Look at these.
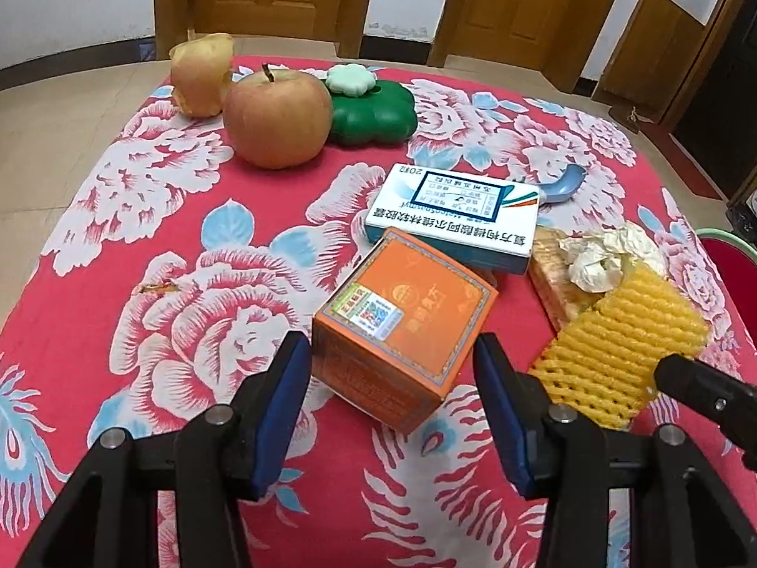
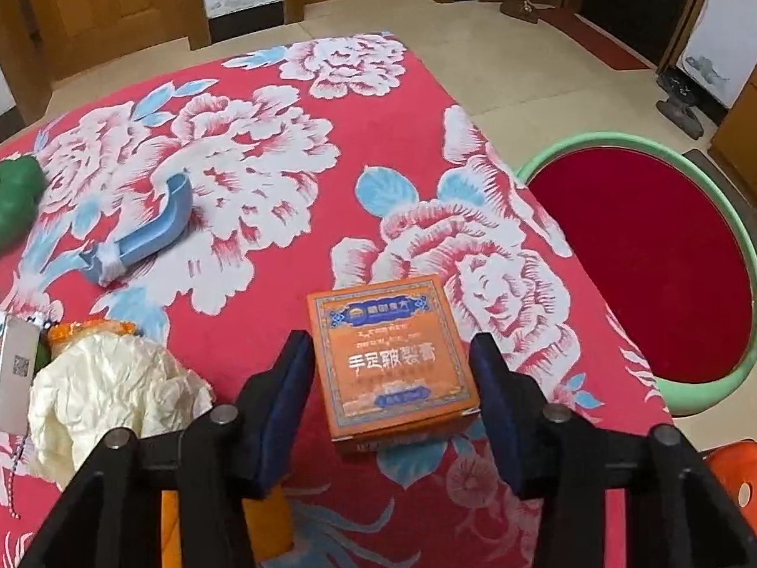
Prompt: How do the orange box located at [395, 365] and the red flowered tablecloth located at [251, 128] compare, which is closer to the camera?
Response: the orange box

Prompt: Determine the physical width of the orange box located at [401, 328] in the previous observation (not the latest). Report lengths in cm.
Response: about 4.2 cm

